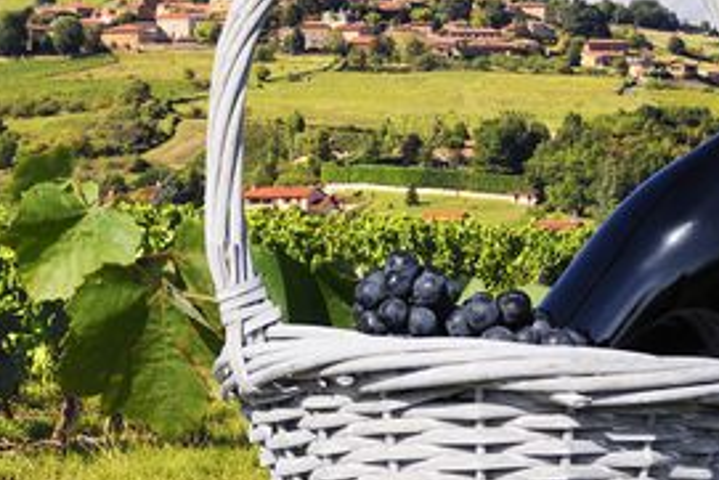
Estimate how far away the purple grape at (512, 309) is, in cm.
151.2
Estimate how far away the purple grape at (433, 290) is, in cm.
153.6
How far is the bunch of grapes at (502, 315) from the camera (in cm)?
153.3
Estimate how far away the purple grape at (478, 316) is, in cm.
149.4
